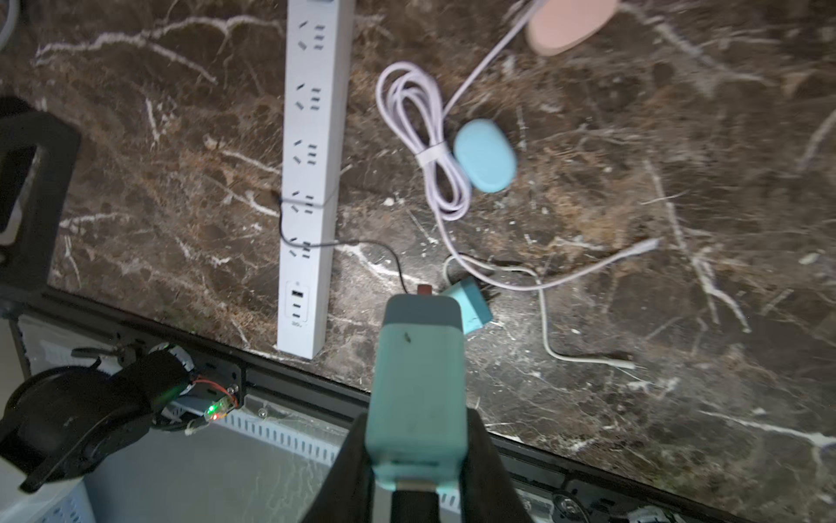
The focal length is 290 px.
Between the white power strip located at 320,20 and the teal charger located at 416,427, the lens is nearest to the teal charger.
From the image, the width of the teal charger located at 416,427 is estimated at 25 mm.
